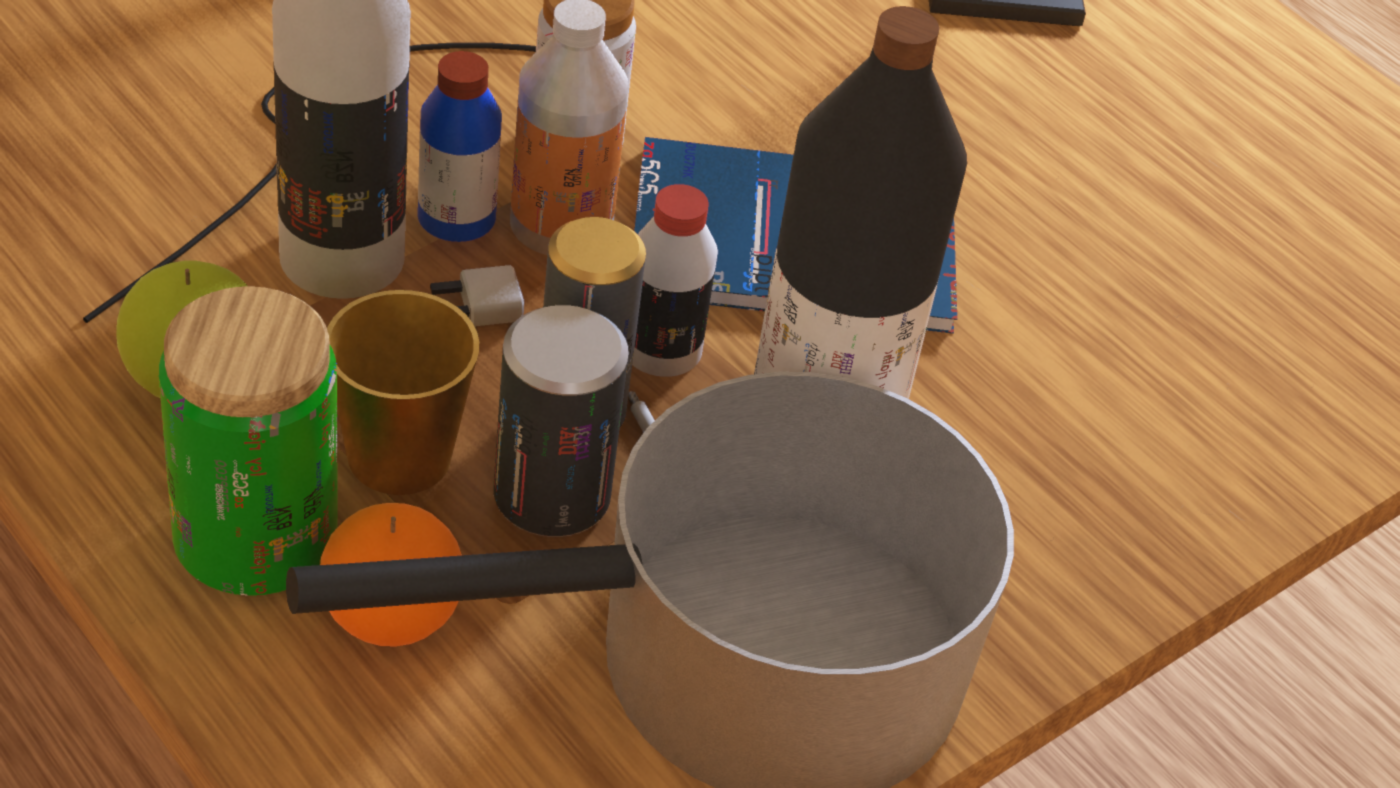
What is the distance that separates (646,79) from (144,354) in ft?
1.465

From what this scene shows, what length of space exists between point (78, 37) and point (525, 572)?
0.633 meters

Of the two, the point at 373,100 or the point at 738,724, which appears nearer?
the point at 738,724

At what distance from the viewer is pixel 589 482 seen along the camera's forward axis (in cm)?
124.8

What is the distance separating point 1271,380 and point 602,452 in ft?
1.479

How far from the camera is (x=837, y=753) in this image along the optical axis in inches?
44.81

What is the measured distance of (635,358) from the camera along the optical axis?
4.498 ft

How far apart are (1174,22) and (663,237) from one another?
554 millimetres

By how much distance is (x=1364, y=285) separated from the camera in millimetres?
1501

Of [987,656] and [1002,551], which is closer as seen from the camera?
[1002,551]

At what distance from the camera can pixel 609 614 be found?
47.50 inches

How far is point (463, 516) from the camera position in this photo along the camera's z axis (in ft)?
4.201

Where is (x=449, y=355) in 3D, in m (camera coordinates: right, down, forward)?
(-0.139, -0.021, 1.281)

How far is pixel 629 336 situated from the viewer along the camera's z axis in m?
1.278

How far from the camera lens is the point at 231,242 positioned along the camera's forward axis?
141.3 cm

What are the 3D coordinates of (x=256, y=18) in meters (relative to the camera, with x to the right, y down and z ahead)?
(-0.302, -0.255, 1.568)

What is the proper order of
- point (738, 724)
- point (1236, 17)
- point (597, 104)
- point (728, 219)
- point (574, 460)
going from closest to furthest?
point (738, 724), point (574, 460), point (597, 104), point (728, 219), point (1236, 17)
